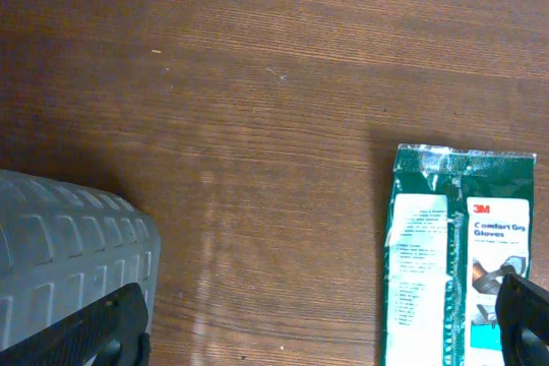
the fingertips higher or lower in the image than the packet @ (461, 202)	lower
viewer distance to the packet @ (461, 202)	300 mm
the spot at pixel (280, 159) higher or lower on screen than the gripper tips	higher
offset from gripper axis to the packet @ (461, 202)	135 mm to the right, 76 mm down
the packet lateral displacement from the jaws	135 mm to the right
